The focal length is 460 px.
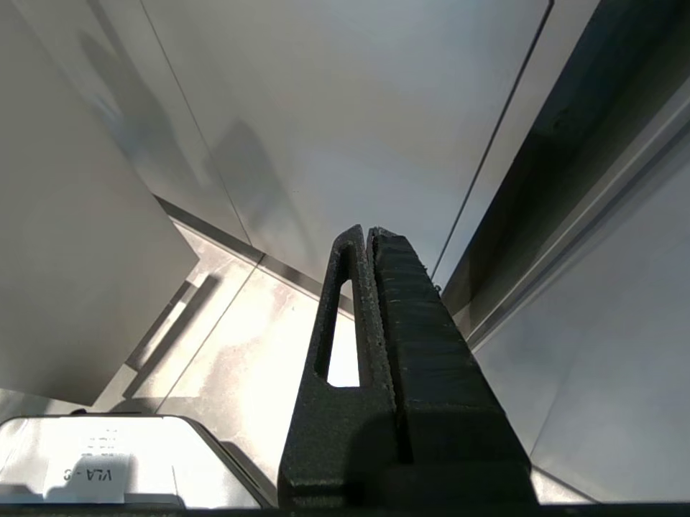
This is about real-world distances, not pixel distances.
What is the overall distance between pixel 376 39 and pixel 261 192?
337 mm

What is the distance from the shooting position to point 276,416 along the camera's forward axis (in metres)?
0.84

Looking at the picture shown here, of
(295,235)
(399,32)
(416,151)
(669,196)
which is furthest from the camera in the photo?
(295,235)

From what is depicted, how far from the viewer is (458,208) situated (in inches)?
16.99

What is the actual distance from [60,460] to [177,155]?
0.43 meters

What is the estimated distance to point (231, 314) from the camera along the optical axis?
891mm

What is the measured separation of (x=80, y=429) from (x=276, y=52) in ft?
1.74

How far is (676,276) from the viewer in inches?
10.48

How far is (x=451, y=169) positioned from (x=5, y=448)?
25.57 inches

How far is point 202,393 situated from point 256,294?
0.691ft

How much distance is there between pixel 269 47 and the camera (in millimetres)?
362

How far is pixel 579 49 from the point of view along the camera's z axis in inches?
10.36

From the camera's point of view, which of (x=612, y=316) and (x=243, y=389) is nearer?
(x=612, y=316)

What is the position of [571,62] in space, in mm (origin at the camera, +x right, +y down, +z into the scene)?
(132, -115, 272)

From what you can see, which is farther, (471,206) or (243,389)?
(243,389)

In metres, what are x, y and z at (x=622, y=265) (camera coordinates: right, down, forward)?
(0.178, 0.004, 0.299)

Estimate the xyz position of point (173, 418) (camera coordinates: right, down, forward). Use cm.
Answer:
(-22.6, 21.0, 59.8)

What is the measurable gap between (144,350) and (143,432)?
1.025 ft

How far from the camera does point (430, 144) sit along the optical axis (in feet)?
1.23

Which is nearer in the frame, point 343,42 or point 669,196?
point 669,196

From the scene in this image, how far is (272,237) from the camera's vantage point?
2.417 ft

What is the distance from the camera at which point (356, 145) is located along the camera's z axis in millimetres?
419

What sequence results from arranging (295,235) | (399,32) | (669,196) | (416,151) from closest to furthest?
(669,196), (399,32), (416,151), (295,235)
